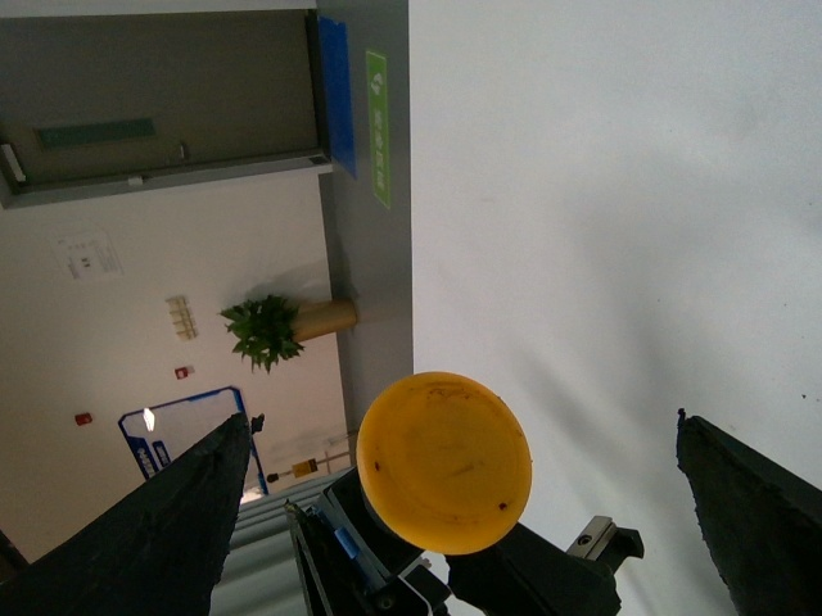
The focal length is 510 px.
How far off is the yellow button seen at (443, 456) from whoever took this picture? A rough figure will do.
10 centimeters.
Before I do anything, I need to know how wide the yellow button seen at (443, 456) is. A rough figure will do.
4 centimeters.
